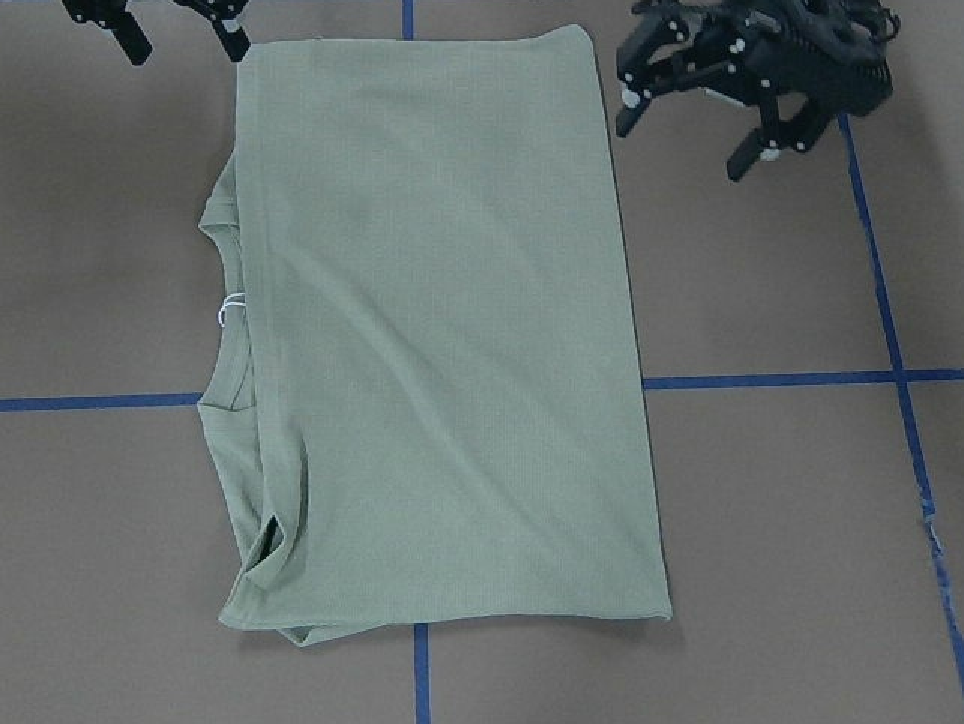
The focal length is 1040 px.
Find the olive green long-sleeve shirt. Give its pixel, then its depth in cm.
(424, 388), 81.4 cm
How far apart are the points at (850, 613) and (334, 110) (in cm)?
58.8
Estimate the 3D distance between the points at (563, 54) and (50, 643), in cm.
63.5
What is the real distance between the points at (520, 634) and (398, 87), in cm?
47.2
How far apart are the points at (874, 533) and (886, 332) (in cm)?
17.1
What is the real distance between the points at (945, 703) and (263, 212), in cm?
64.4
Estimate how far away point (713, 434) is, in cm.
83.3
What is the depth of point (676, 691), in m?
0.751
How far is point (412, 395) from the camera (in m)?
0.815
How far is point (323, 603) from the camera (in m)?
0.746
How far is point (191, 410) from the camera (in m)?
0.820
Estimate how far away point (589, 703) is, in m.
0.741
